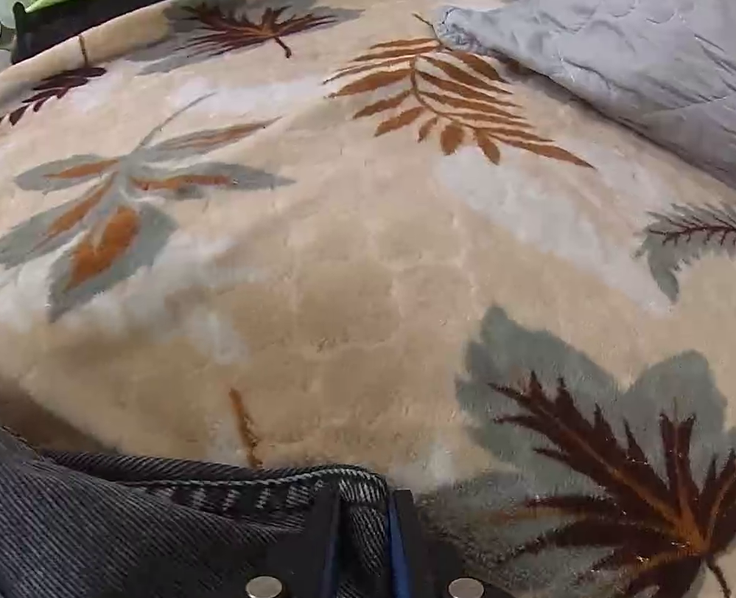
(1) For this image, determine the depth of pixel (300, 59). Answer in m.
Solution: 0.260 m
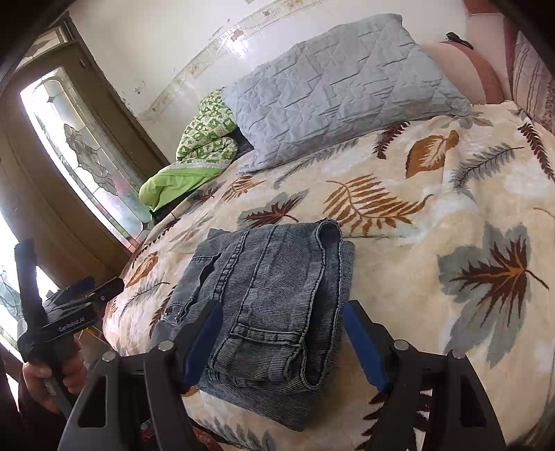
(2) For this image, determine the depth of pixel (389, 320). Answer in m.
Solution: 0.160 m
